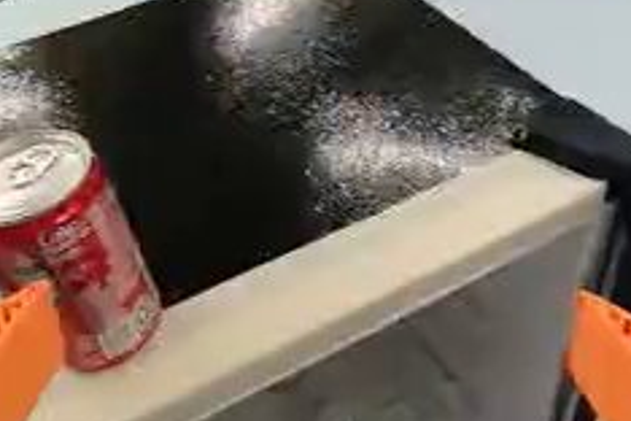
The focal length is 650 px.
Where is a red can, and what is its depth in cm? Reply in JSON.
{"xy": [36, 203], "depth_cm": 23.8}
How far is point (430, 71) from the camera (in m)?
0.45
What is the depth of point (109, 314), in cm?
27.8
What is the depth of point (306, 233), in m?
0.35
